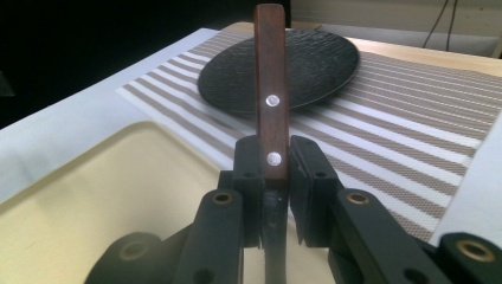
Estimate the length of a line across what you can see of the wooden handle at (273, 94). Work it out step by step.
Real size ≈ 1.1 cm
Edges: (256, 95), (286, 94)
Size in the image = √((286 - 256)² + (95 - 94)²) = 30 px
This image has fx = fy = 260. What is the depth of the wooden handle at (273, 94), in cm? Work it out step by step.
Depth = focal length · real size / size in the image = 260 · 1.1 / 30 = 9.5 cm
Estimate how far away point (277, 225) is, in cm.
8.5
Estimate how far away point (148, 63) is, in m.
0.48
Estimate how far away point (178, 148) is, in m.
0.28
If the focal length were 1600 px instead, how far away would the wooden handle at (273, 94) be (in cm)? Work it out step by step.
Depth = focal length · real size / size in the image = 1600 · 1.1 / 30 = 58.7 cm
